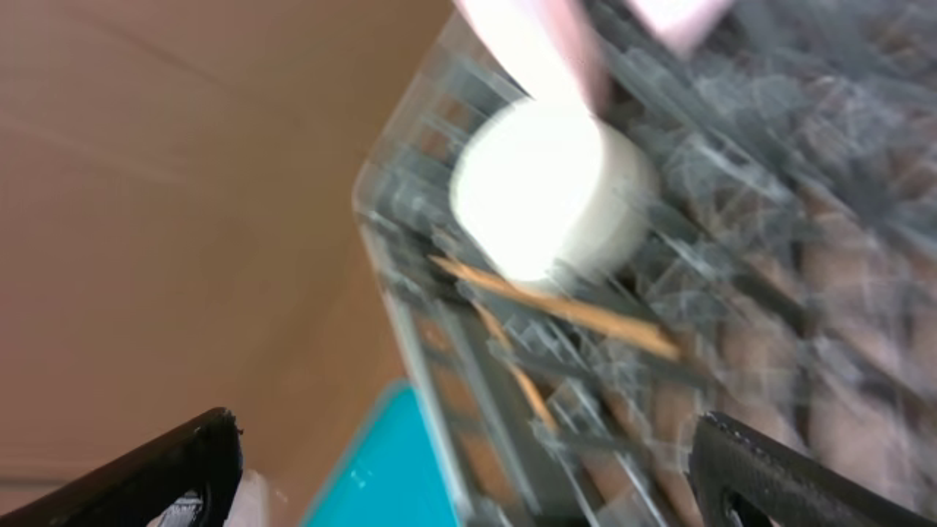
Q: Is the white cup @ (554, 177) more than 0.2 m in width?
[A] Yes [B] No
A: B
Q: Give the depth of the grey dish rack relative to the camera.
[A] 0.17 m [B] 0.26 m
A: B
